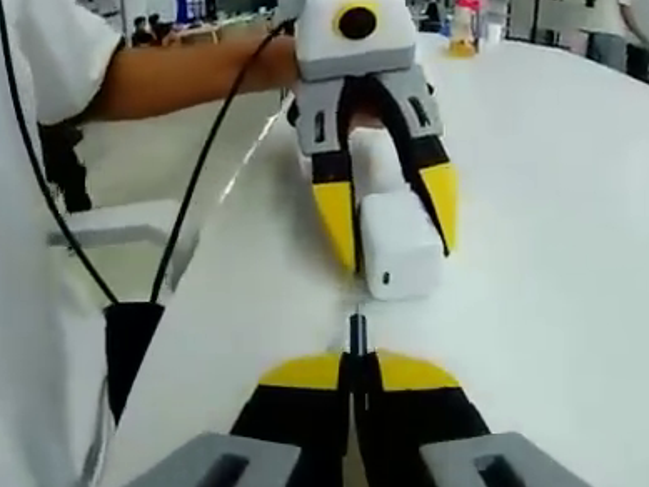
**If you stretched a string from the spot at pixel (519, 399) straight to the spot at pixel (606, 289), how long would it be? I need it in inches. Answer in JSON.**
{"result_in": 3.9}

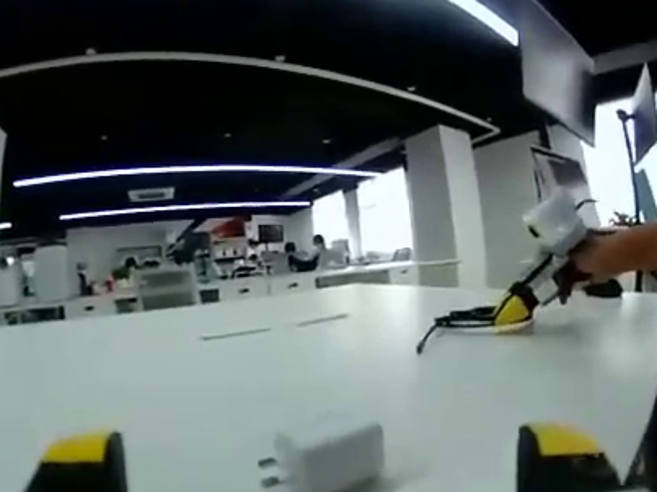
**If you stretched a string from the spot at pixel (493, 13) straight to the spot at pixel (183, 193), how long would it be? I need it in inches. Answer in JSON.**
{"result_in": 227.5}

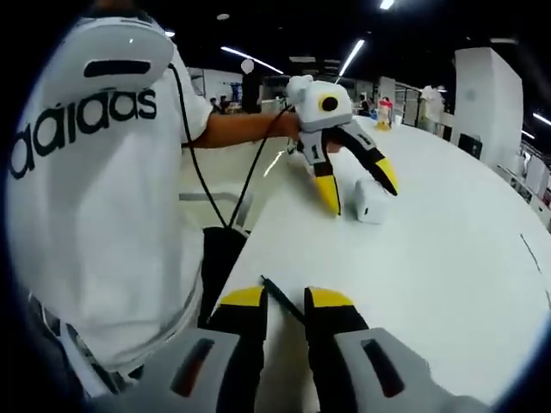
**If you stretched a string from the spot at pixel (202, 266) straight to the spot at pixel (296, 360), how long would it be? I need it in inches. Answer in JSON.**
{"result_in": 11.0}

